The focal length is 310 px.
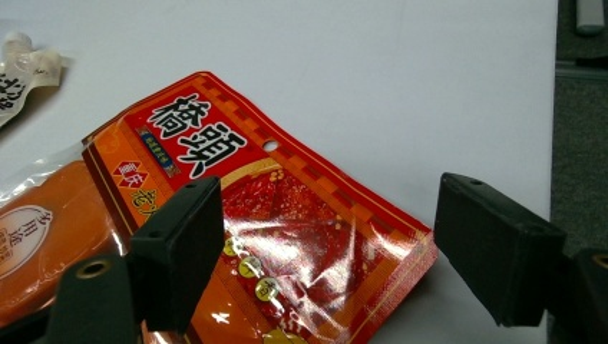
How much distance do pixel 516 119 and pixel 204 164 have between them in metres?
0.15

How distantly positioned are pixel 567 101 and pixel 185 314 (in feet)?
3.93

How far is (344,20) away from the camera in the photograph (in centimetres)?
20.8

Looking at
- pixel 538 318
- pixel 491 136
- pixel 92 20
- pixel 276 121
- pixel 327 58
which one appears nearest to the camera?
pixel 538 318

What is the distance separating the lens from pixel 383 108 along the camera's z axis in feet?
0.52

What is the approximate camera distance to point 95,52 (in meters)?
0.26

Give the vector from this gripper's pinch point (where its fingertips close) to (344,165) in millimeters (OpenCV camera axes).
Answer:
(10, -10, 33)

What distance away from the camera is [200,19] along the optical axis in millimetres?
251

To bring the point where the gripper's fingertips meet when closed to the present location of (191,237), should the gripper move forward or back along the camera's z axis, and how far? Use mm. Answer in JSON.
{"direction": "back", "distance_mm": 40}

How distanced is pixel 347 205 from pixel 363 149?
0.03m

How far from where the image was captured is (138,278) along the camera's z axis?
0.06m

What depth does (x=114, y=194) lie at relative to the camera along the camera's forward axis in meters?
0.14

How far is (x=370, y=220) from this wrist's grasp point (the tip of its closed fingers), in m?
0.02

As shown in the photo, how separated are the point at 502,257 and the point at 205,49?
8.72 inches

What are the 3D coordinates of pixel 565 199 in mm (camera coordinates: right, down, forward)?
(647, 69, 763)

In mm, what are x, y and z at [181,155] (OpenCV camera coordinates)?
(-62, -8, 158)

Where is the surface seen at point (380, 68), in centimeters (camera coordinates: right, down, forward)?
(4.4, -5.9, 17.6)

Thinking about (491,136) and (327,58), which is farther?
(327,58)

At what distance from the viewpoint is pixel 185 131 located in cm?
16.9

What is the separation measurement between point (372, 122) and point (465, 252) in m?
0.09

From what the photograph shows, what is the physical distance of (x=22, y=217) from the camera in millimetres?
140

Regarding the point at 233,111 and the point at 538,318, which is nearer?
the point at 538,318

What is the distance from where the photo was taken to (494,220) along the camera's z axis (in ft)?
0.23

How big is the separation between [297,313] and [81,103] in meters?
0.22

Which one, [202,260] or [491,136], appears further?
[491,136]

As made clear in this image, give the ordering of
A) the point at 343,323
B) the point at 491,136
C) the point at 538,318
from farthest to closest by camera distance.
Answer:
the point at 491,136 → the point at 343,323 → the point at 538,318

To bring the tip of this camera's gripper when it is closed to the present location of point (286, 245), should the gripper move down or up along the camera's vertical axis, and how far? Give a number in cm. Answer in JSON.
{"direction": "down", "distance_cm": 2.2}
